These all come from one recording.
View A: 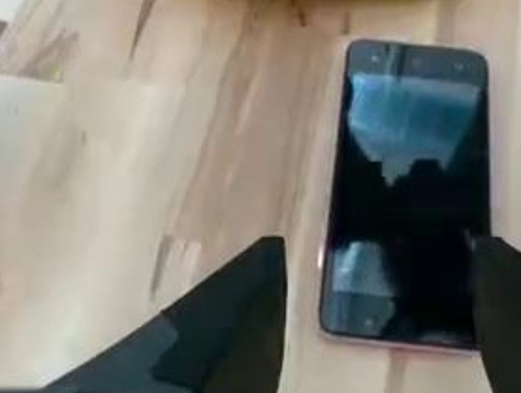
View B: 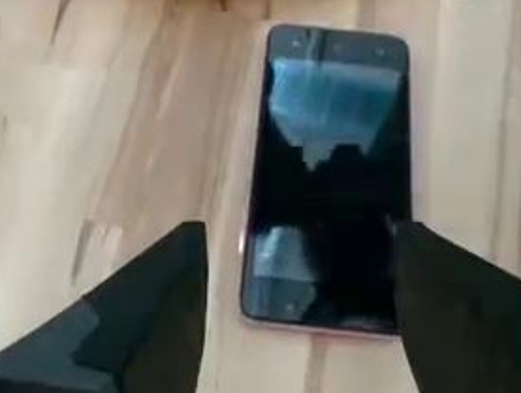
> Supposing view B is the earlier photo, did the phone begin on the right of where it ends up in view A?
No
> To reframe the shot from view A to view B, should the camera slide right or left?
Right
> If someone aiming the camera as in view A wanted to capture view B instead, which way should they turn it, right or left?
Right
